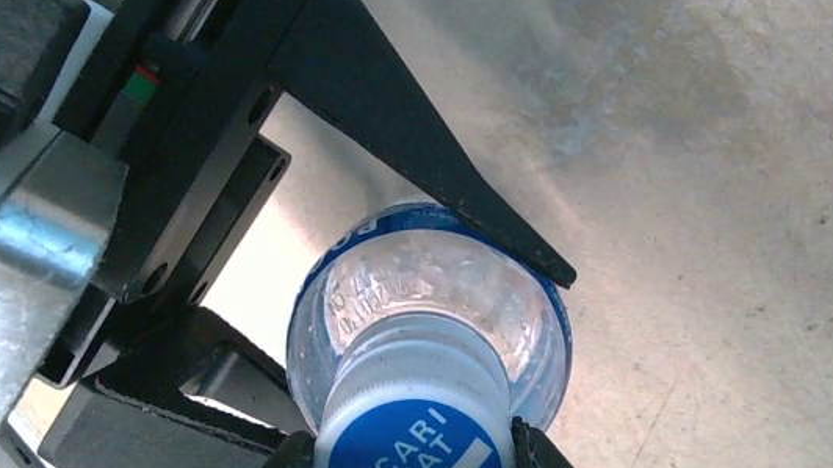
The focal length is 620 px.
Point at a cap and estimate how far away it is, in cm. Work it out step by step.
Pixel: (414, 450)
Opposite edges: (318, 439), (511, 439)
Apparent size = 511 - 318 = 193 px
True size: about 2.8 cm
Depth = focal length * true size / apparent size = 620 * 2.8 / 193 = 9.0 cm
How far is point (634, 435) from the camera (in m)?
0.250
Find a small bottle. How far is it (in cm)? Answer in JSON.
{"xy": [428, 340], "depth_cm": 10.1}
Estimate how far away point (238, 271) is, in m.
0.254
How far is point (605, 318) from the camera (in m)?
0.246
